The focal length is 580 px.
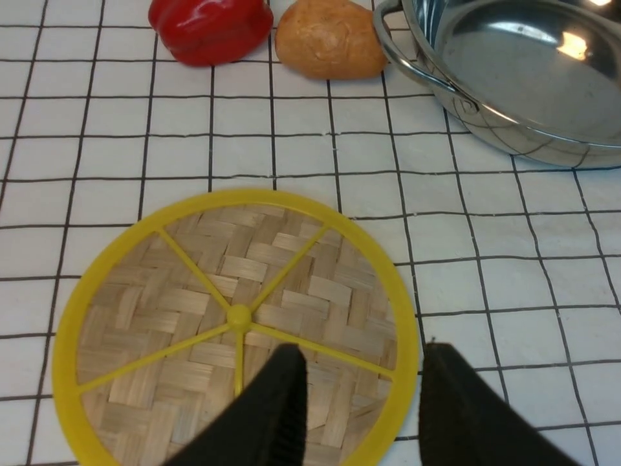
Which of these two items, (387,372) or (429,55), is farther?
(429,55)

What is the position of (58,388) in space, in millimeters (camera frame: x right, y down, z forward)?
(-138, 86, 334)

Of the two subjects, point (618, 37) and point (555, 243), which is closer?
point (555, 243)

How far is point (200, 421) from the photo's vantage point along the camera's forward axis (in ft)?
1.036

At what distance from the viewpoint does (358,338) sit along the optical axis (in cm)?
34.4

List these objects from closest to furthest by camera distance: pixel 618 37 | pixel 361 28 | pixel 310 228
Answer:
pixel 310 228, pixel 361 28, pixel 618 37

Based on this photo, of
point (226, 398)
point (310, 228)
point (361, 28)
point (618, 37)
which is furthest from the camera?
point (618, 37)

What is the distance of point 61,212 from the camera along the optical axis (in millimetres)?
407

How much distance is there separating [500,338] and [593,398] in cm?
6.5

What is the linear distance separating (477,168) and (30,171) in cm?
32.0

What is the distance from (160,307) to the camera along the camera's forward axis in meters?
0.345

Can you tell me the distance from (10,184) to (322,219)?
0.705 ft

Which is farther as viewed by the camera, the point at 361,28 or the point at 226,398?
the point at 361,28

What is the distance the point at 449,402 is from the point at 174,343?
26.4 cm

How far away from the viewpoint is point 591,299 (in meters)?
0.381

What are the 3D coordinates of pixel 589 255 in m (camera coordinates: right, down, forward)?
(0.196, 0.016, 0.398)

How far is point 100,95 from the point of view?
18.10 inches

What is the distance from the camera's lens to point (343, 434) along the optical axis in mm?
319

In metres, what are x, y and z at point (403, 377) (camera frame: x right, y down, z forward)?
(0.054, 0.085, 0.339)

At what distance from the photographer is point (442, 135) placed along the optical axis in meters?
0.449

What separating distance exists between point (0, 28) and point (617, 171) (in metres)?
0.500

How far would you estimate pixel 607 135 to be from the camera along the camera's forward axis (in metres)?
0.448

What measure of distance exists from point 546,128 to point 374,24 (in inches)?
5.32
